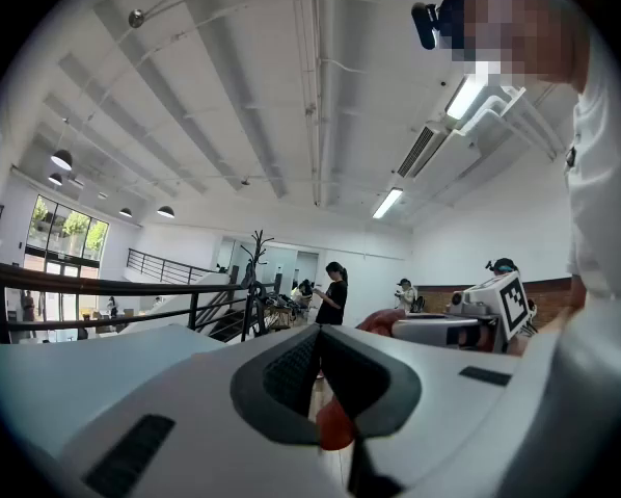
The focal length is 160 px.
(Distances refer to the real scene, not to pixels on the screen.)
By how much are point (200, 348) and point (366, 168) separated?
11.640 feet

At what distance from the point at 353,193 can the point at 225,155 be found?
3408 mm

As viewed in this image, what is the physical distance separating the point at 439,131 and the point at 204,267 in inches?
251.57

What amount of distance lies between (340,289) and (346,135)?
2450 mm

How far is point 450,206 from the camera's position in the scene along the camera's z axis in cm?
281.8

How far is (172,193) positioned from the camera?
4774 millimetres

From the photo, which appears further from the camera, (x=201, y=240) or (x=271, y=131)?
(x=201, y=240)

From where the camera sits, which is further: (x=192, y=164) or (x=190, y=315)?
(x=192, y=164)

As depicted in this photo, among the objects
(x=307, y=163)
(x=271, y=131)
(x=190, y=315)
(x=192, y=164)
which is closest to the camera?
(x=190, y=315)

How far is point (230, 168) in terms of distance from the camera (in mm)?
3911

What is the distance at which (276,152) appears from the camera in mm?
3005

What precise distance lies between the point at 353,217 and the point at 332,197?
3.207 ft

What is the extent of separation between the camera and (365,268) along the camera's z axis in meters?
4.309

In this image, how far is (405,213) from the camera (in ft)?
12.916

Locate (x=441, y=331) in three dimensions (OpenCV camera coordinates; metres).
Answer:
(0.124, 0.078, 0.111)

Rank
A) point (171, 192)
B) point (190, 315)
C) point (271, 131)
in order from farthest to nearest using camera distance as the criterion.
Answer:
point (171, 192)
point (271, 131)
point (190, 315)

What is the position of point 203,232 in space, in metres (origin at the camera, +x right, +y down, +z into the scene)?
(-3.746, -0.583, 4.872)

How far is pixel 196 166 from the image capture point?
3724mm

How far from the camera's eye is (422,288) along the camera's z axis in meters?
3.520

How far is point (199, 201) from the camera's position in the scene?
5.000 metres

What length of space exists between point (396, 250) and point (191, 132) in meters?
6.023

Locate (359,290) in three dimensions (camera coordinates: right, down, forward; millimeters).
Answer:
(1377, 1166, 4194)
